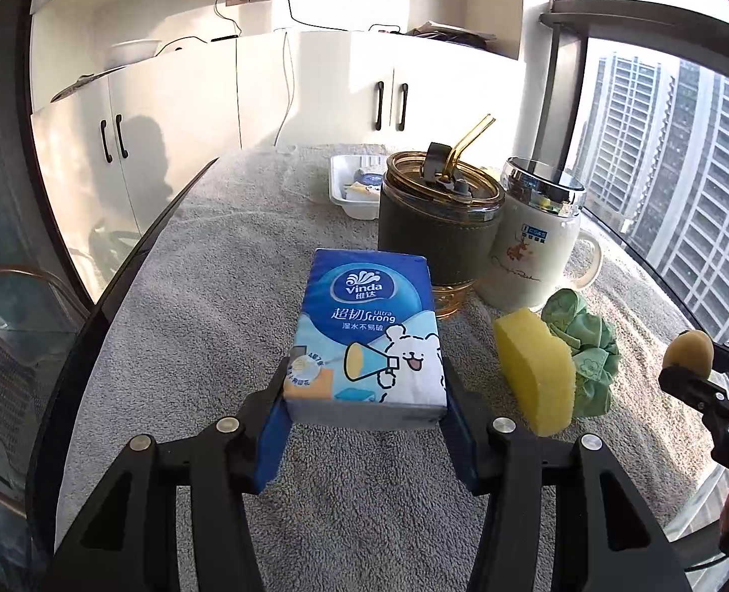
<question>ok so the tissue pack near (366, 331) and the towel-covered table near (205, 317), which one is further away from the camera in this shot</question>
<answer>The towel-covered table lies farther out.</answer>
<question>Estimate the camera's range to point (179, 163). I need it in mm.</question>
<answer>Point (179, 163) sits about 671 mm away.</answer>
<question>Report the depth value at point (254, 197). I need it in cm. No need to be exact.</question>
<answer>41 cm, roughly.</answer>
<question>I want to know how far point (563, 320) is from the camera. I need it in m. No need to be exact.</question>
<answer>It's roughly 0.18 m from the lens.</answer>
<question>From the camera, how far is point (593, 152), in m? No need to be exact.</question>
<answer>That's 0.71 m.</answer>
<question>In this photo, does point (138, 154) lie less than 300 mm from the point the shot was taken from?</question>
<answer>No</answer>
